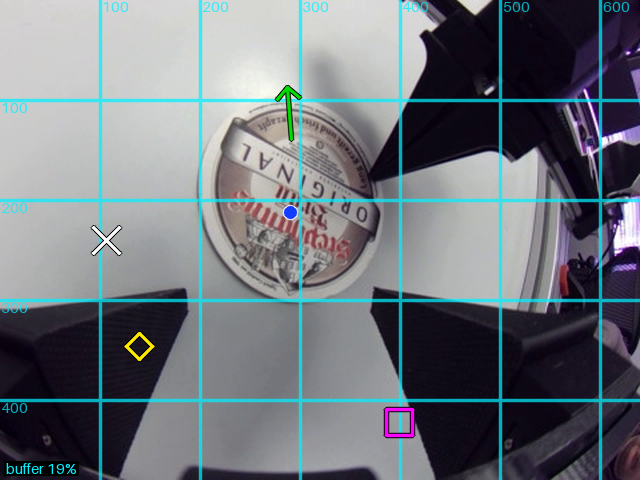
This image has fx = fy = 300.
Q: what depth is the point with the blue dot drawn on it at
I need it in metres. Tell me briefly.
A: Somewhere near 0.139 meters.
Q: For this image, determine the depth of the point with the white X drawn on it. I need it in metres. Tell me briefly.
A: Depth: 0.095 meters.
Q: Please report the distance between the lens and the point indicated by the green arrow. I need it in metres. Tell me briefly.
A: I'd say 0.143 meters.
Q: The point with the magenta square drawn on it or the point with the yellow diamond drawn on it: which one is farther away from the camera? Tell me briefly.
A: The point with the magenta square drawn on it is deeper.
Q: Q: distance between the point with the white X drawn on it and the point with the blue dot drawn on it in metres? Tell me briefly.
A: They're about 0.082 meters apart.
